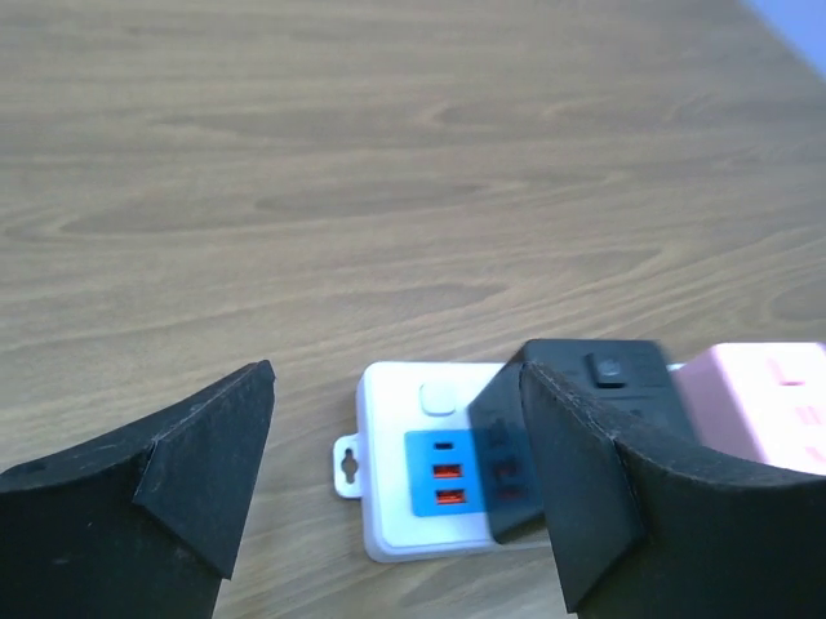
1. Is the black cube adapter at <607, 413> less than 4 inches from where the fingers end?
Yes
